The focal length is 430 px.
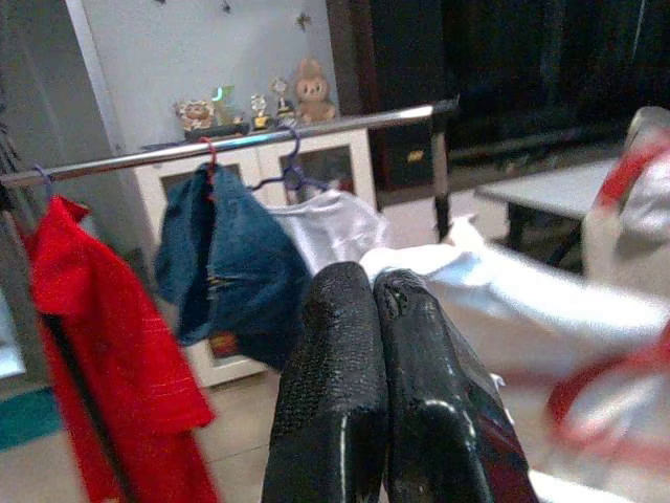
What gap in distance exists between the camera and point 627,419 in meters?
0.143

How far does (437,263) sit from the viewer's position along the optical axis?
0.105 meters

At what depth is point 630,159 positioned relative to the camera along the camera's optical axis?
604 mm

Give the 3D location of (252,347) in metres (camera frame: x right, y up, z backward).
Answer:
(-0.161, -0.174, -0.798)

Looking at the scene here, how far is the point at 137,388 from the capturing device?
2.069 ft

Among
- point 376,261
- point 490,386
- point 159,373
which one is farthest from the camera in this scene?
point 159,373

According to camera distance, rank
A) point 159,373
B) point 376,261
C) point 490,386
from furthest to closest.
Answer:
point 159,373 → point 376,261 → point 490,386

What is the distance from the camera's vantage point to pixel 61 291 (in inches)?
23.90

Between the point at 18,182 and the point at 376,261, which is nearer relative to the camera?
the point at 376,261

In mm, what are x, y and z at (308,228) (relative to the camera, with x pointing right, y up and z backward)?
(-53, 43, -735)

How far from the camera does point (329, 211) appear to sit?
705mm

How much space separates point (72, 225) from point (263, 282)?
0.283m

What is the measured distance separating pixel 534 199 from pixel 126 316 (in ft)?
2.460

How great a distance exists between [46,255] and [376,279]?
669mm

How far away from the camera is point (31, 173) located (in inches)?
24.14

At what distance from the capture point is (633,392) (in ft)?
0.462

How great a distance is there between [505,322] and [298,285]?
0.570 meters

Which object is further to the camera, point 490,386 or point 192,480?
point 192,480

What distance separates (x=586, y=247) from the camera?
2.267 feet

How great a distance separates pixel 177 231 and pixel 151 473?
0.427m

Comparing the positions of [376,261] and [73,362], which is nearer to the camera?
[376,261]

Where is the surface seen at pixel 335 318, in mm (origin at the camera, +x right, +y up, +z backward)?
(-1, -10, -70)

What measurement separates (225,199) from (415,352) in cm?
61.1
